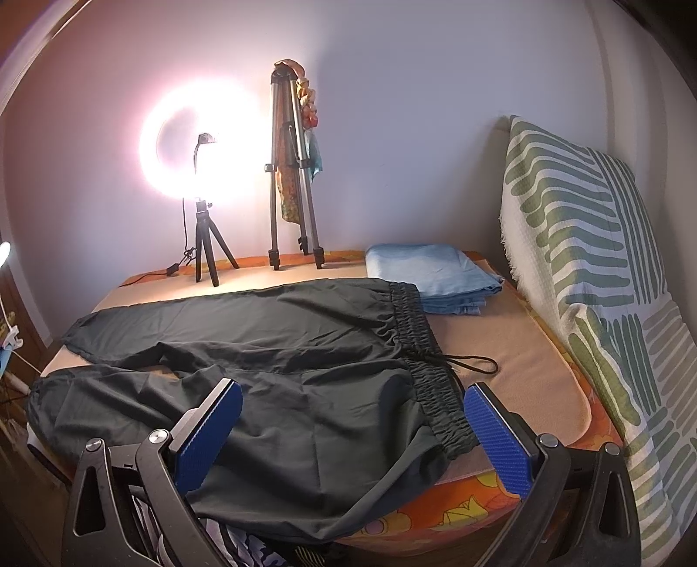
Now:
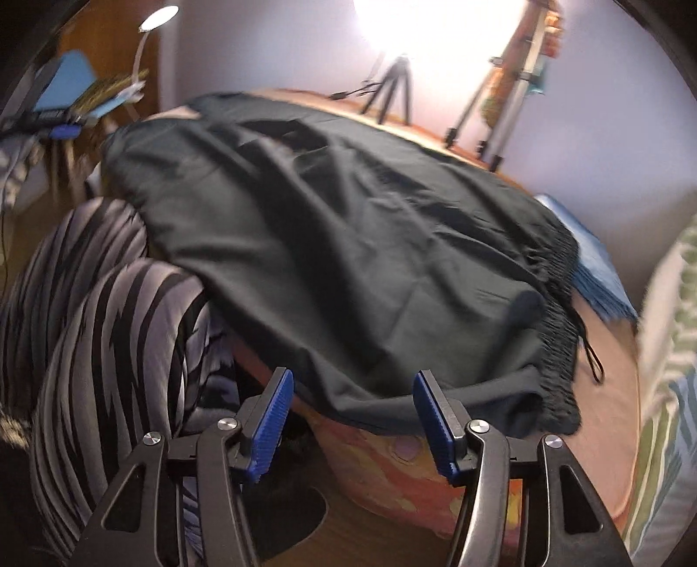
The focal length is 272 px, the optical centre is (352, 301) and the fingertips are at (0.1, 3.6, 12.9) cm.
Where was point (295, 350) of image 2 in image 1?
[279, 524]
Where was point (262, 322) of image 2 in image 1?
[252, 522]
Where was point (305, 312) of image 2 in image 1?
[266, 500]
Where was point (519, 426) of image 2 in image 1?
[433, 472]
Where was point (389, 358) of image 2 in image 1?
[326, 496]
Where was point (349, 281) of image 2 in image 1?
[275, 470]
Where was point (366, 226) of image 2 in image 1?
[259, 419]
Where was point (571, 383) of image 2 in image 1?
[461, 408]
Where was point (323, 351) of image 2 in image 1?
[292, 515]
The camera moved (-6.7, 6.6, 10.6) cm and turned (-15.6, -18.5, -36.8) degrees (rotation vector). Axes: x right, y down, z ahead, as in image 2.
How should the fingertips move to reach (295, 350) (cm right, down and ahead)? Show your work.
In image 1: (279, 524)
Lens distortion: too large to triangulate
Depth ≈ 16.4 cm
Right of the camera = (x − centre x) × depth / focal length = (295 − 352) × 16.4 / 272 = -3.4 cm
Down from the camera = (y − centre y) × depth / focal length = (350 − 301) × 16.4 / 272 = 3.0 cm
From the fingertips = (right, down, depth) − fingertips = (-3.4, 3.0, 16.4) − (0.1, 3.6, 12.9) = (-3.5, -0.6, 3.5) cm
Would the fingertips close on that exact spot? no
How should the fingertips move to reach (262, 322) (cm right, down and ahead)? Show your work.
In image 1: (252, 522)
Lens distortion: too large to triangulate
Depth ≈ 17.0 cm
Right of the camera ≈ -5.8 cm
Down from the camera ≈ 1.4 cm
From the fingertips = (right, down, depth) − fingertips = (-5.8, 1.4, 17.0) − (0.1, 3.6, 12.9) = (-5.9, -2.2, 4.1) cm
Would the fingertips close on that exact spot? no
